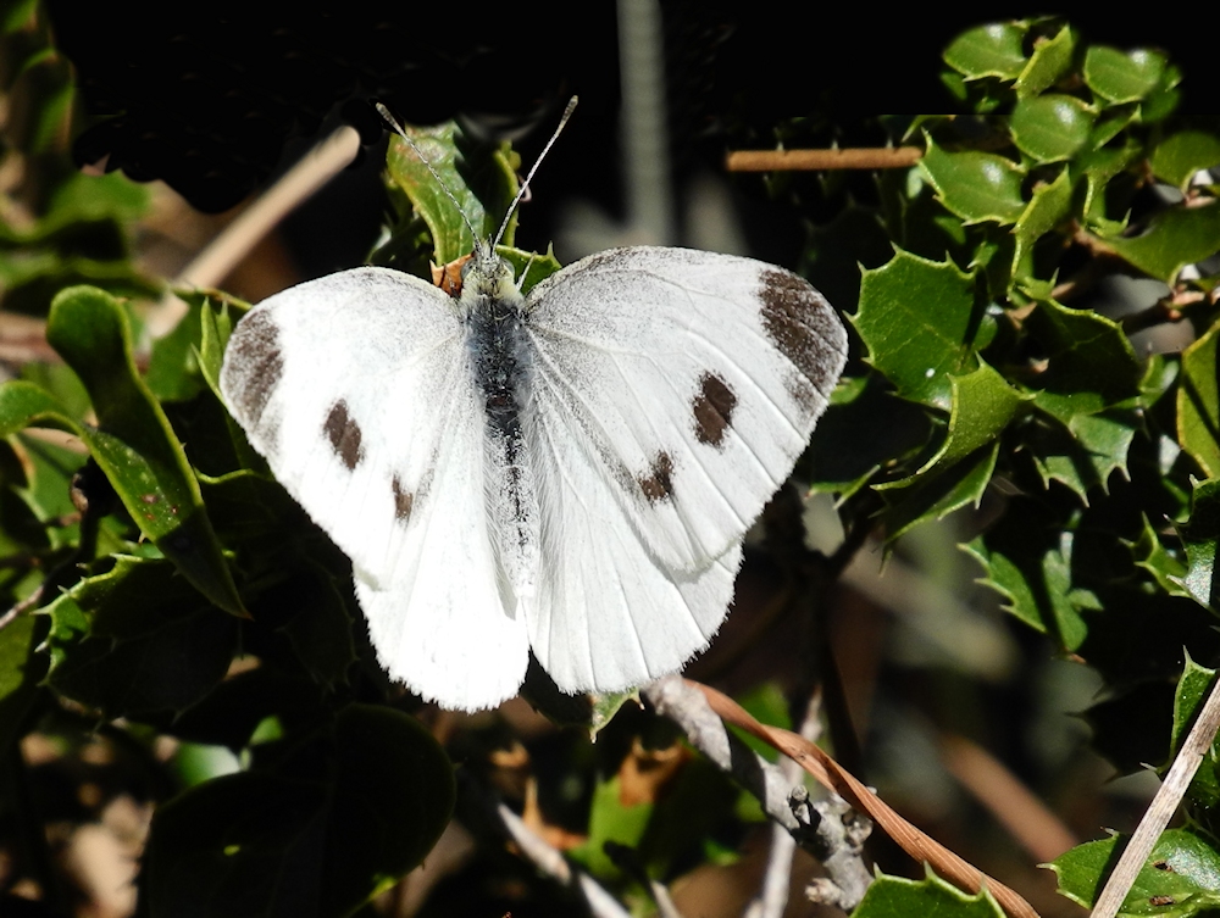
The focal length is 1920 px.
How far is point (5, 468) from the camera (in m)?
0.158
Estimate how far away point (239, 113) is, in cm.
15.9
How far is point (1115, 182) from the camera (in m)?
0.147
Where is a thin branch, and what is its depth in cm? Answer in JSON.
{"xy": [822, 159], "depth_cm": 15.4}
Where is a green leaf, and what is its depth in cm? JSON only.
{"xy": [139, 440], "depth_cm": 13.5}
